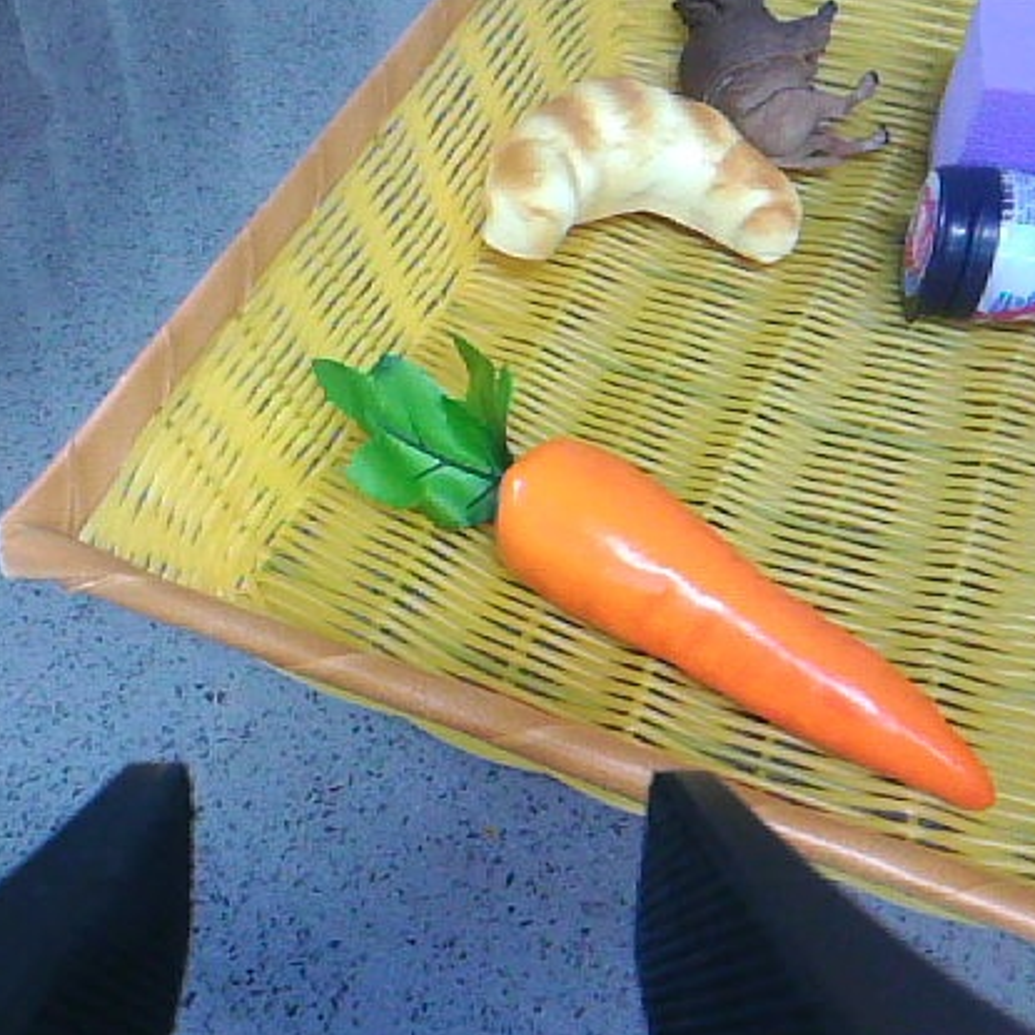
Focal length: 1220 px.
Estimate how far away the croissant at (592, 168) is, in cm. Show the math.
Actual span ≈ 9.9 cm
Edge pixels: (490, 167), (779, 170)
Span in the image = √((779 − 490)² + (170 − 167)²) = 289 px
Distance = focal length × actual span / span in the image = 1220 × 9.9 / 289 = 41.8 cm
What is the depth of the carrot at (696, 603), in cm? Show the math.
Actual span ≈ 19.6 cm
Edge pixels: (335, 362), (990, 799)
Span in the image = √((990 − 335)² + (799 − 362)²) = 787 px
Distance = focal length × actual span / span in the image = 1220 × 19.6 / 787 = 30.4 cm
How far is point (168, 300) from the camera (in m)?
0.425
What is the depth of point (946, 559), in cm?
34.8
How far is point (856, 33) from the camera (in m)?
0.464
